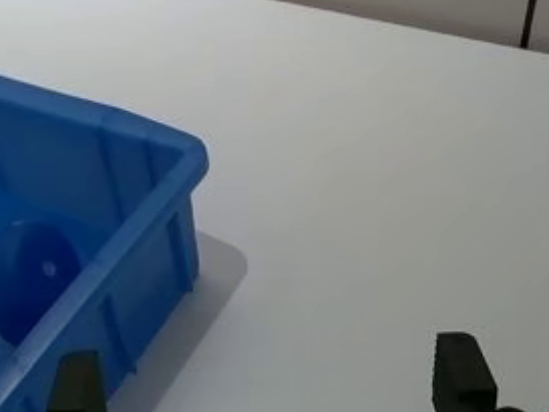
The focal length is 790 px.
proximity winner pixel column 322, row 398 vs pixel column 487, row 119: Pixel column 322, row 398
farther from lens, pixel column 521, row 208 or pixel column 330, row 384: Pixel column 521, row 208
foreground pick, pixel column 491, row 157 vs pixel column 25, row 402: Pixel column 25, row 402
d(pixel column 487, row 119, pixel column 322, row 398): 19.2cm
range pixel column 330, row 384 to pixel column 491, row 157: 15.7cm
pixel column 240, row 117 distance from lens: 44.3cm
